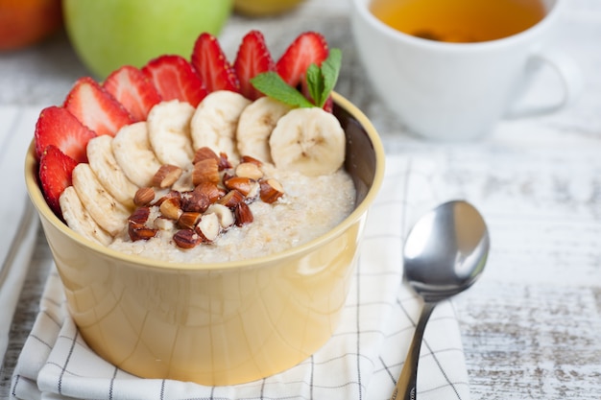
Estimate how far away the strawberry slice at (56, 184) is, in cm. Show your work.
Endpoints: (49, 145), (62, 217)
Physical size ~ 2.8 cm
Size in pixels = sqrt((62 - 49)**2 + (217 - 145)**2) = 73 px
Focal length ~ 1300 px
Depth = focal length * physical size / size in pixels = 1300 * 2.8 / 73 = 49.9 cm
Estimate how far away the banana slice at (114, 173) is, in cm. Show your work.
Endpoints: (94, 137), (131, 209)
Physical size ~ 3.2 cm
Size in pixels = sqrt((131 - 94)**2 + (209 - 137)**2) = 81 px
Depth = focal length * physical size / size in pixels = 1300 * 3.2 / 81 = 51.4 cm
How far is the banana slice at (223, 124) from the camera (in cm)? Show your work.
Endpoints: (229, 91), (217, 154)
Physical size ~ 2.7 cm
Size in pixels = sqrt((229 - 217)**2 + (154 - 91)**2) = 64 px
Depth = focal length * physical size / size in pixels = 1300 * 2.7 / 64 = 54.8 cm
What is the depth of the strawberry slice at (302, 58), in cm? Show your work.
Endpoints: (321, 34), (284, 80)
Physical size ~ 2.5 cm
Size in pixels = sqrt((321 - 284)**2 + (80 - 34)**2) = 59 px
Depth = focal length * physical size / size in pixels = 1300 * 2.5 / 59 = 55.1 cm
